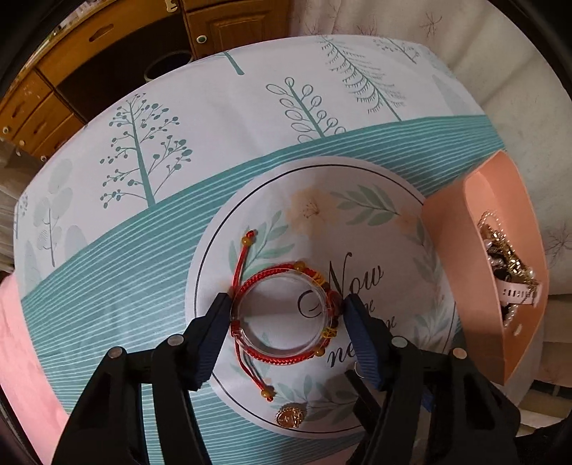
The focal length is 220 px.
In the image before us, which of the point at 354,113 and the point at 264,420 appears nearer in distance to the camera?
the point at 264,420

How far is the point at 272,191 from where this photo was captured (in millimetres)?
120

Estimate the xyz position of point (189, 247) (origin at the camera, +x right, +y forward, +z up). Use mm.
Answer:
(-52, 113, -3)

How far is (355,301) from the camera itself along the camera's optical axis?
0.328ft

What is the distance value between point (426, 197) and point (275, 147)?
106 millimetres

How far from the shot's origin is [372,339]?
0.242 feet

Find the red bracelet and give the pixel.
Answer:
[282, 315]

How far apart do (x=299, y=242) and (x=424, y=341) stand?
10.7 centimetres

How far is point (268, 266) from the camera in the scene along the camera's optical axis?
0.11 metres

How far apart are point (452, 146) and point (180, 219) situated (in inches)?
8.54

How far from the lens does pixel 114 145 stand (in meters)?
0.12

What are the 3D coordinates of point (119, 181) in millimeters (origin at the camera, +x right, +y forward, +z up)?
(-113, 115, 42)

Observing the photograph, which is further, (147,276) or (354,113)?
(354,113)

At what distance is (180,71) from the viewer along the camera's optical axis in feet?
0.42

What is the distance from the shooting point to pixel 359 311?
92 millimetres

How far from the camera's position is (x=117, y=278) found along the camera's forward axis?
10.8cm

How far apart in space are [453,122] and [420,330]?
0.620 ft
